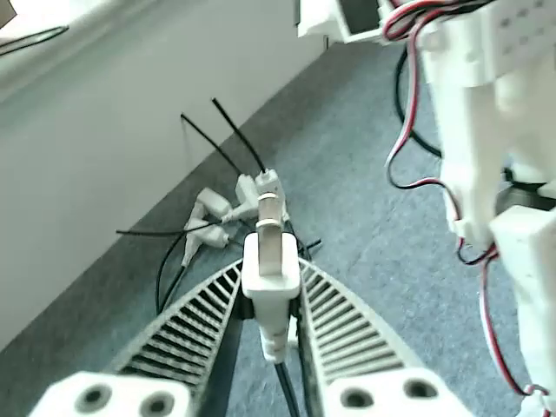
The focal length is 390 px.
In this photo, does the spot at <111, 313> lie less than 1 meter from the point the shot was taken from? Yes.
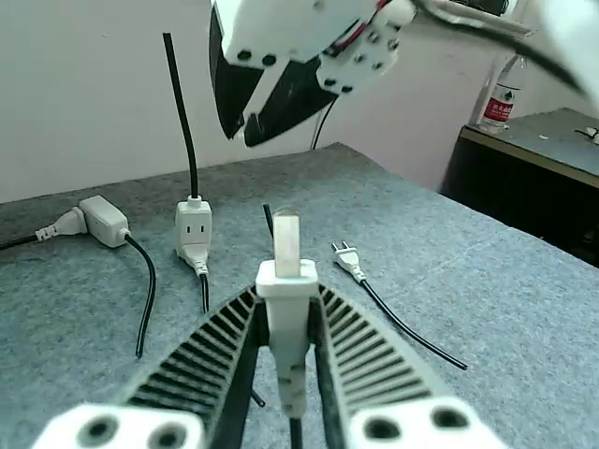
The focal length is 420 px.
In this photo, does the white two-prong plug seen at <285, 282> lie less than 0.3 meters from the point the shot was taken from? Yes.
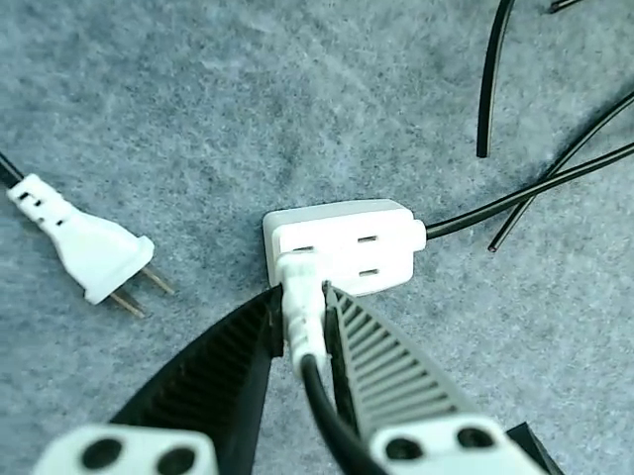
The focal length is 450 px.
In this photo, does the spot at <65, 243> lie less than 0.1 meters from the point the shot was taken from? No.
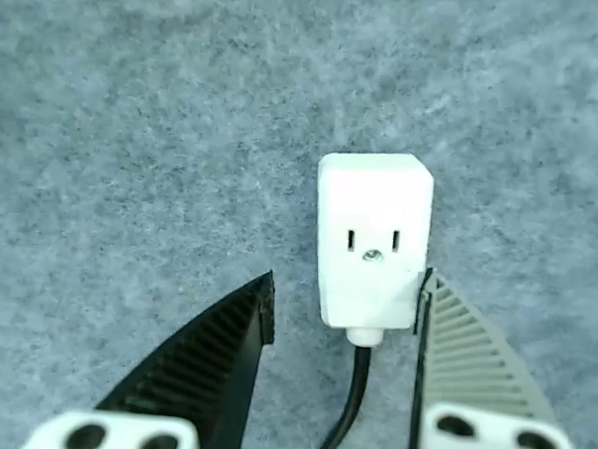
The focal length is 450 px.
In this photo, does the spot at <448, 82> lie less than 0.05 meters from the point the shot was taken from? No.
